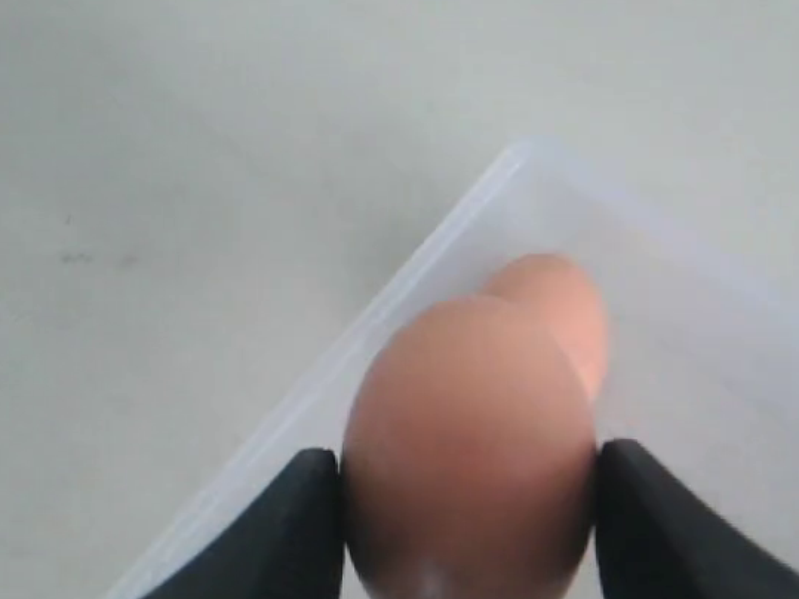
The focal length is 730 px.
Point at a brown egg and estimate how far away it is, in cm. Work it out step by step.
Location: (467, 464)
Opposite edges: (344, 475), (592, 475)
Apparent size = 592 - 344 = 248 px
Real size ≈ 3.8 cm
Distance from the camera = focal length × real size / apparent size = 730 × 3.8 / 248 = 11.2 cm
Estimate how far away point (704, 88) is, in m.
0.251
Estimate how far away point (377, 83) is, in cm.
28.5
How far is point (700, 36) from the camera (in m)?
0.257
